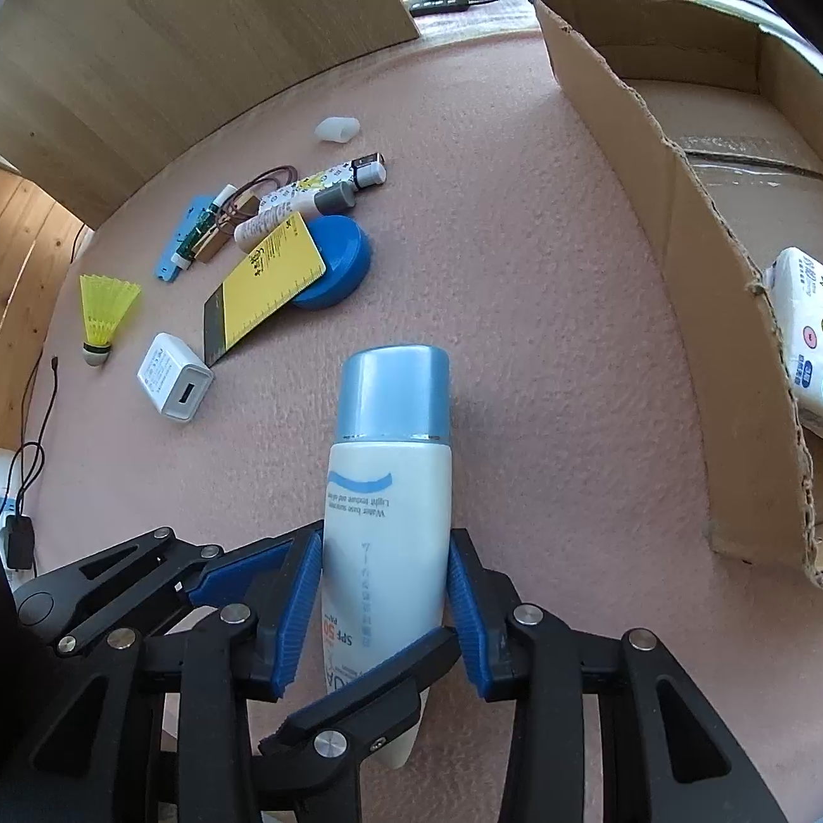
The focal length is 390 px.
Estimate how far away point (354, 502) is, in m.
0.108
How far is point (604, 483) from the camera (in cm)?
11.3
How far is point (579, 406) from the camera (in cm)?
12.0
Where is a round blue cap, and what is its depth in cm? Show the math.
Pixel: (394, 392)
Edges: (340, 393), (449, 394)
Apparent span = √((449 − 340)² + (394 − 393)²) = 109 px
Physical span ≈ 3.3 cm
Distance = focal length × physical span ÷ apparent span = 390 × 3.3 ÷ 109 = 11.8 cm
